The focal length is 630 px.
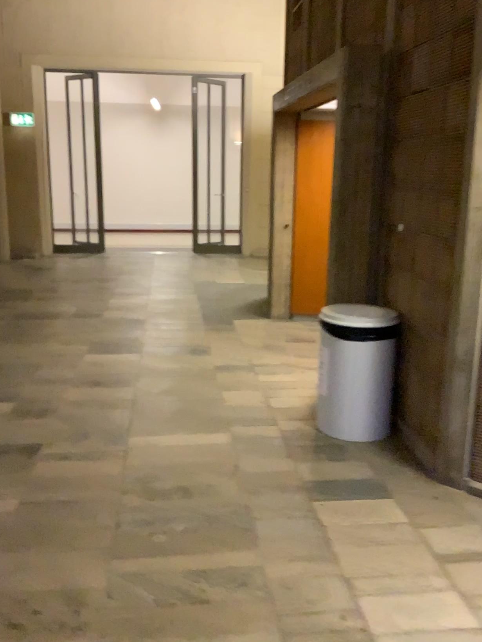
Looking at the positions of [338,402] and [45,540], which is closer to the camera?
[45,540]

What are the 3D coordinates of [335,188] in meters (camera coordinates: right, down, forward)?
(0.59, -0.83, 3.90)

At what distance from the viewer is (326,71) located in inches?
166

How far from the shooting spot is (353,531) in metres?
2.76

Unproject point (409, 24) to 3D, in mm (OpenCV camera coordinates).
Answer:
(961, -1698, 3530)

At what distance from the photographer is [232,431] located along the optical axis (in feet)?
12.3

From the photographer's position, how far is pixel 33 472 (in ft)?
10.5

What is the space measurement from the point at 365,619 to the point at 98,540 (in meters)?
1.11

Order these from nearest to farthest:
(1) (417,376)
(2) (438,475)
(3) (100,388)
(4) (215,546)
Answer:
(4) (215,546), (2) (438,475), (1) (417,376), (3) (100,388)

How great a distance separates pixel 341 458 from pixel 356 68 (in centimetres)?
229

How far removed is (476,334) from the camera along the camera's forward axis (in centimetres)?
293

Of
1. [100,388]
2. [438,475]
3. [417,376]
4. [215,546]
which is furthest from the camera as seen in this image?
[100,388]

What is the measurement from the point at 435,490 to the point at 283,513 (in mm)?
803

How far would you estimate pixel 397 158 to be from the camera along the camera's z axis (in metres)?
3.75

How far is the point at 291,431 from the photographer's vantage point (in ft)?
12.4

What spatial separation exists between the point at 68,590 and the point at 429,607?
51.3 inches

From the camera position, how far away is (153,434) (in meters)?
3.68

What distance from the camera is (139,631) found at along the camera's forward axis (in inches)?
84.7

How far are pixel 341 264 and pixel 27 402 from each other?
2216 mm

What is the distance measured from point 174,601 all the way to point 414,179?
2476mm

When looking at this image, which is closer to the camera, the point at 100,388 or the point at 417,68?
the point at 417,68

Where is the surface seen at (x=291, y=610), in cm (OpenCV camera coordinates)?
(18, 102, 226)
